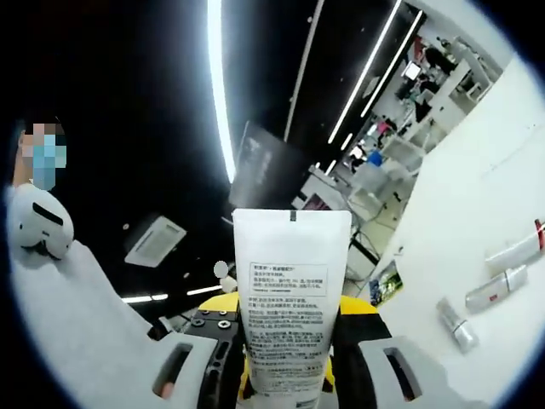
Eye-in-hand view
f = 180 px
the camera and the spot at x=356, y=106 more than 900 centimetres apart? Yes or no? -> no
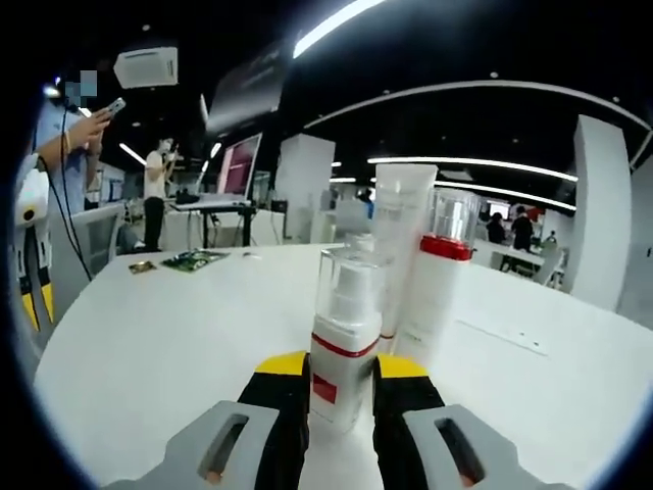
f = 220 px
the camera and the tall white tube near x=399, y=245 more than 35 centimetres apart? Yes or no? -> no
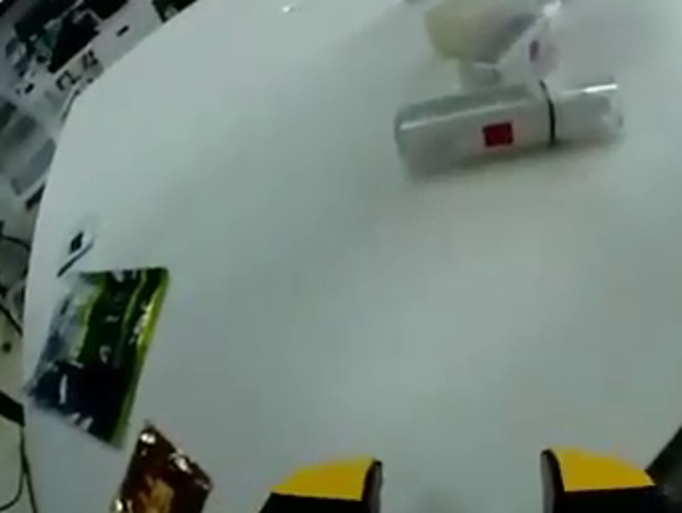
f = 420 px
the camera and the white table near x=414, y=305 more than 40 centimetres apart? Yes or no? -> no
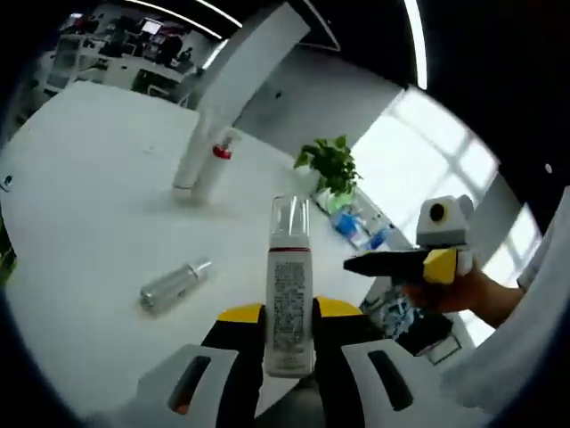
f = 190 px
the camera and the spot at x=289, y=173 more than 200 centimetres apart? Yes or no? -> no
